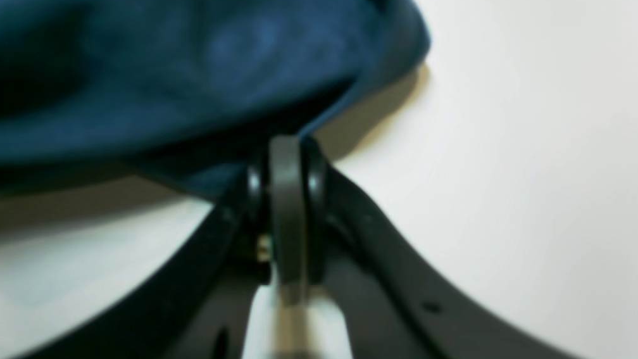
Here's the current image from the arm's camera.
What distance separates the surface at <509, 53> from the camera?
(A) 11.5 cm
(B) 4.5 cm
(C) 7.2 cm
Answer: (A)
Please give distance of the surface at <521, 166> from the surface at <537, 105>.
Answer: 2.0 cm
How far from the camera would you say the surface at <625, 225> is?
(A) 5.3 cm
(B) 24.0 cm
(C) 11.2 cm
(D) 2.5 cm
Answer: (C)
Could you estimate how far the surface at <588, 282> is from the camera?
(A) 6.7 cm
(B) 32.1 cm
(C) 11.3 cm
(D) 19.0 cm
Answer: (C)
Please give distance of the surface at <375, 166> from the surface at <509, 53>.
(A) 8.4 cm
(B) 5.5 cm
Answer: (B)
